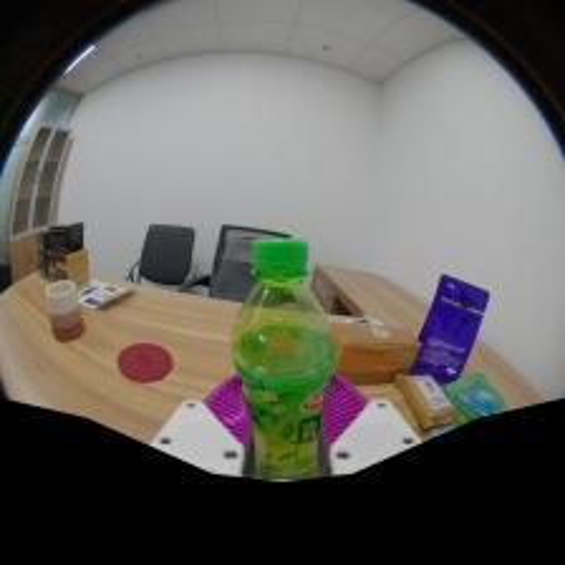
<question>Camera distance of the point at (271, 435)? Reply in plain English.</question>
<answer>Roughly 10 centimeters from the viewpoint.</answer>
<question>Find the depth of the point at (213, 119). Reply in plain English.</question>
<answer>It's roughly 123 centimeters from the lens.</answer>
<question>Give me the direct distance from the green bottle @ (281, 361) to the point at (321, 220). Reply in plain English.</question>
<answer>Approximately 151 centimeters.</answer>
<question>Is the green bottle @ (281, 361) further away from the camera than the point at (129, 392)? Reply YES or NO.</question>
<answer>NO</answer>
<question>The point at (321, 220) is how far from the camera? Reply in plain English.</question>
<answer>Somewhere near 150 centimeters.</answer>
